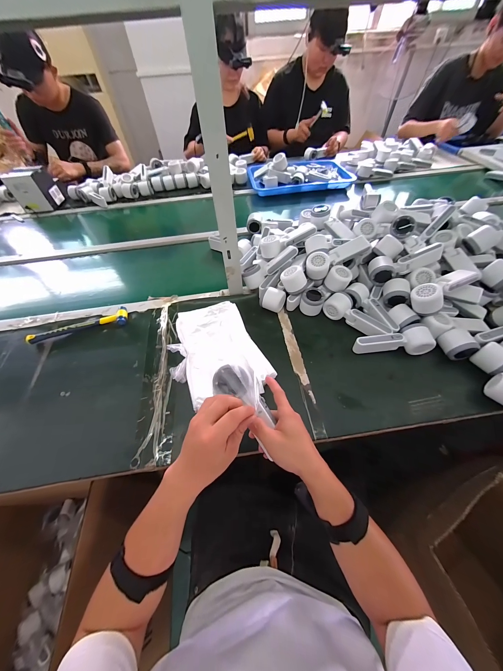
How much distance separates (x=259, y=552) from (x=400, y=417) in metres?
0.390

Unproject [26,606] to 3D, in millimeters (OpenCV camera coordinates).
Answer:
(-647, 779, 656)

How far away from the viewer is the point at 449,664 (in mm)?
229

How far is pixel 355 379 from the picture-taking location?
50.7 cm

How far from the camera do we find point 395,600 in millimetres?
280

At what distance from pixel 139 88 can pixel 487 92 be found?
2359 millimetres

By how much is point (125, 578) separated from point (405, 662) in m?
0.315

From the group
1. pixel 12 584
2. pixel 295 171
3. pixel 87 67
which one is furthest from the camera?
pixel 87 67

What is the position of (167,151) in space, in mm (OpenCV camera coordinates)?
(-753, -1652, 2047)

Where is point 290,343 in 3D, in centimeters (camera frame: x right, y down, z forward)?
(9.6, 2.0, 56.2)

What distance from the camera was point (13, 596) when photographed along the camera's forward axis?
0.620 m

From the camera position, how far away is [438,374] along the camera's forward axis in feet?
1.681

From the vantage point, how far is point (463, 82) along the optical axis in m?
1.299

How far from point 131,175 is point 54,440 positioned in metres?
1.190

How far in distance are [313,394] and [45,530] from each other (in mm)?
1012

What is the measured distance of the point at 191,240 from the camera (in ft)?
2.937

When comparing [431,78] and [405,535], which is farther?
[431,78]

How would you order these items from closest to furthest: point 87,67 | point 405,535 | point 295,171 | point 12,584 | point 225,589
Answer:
point 225,589 → point 405,535 → point 12,584 → point 295,171 → point 87,67

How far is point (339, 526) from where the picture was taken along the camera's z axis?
1.003ft

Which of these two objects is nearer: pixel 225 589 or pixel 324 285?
pixel 225 589

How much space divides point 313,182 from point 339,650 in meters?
1.345

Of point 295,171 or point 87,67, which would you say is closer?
point 295,171

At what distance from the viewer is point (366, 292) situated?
1.967 ft
